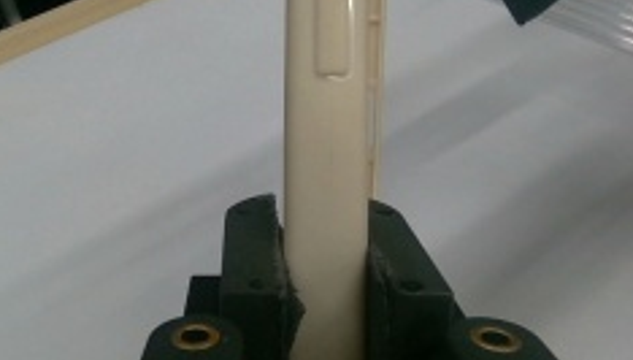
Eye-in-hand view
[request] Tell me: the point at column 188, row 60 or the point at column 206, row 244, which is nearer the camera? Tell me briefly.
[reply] Pretty sure it's the point at column 206, row 244.
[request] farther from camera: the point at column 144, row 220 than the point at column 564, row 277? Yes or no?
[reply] Yes.
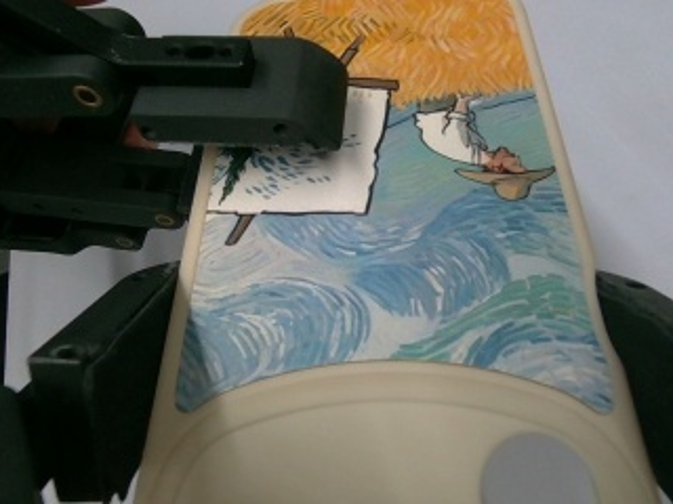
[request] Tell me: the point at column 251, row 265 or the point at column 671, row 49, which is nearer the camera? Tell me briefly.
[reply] Pretty sure it's the point at column 251, row 265.
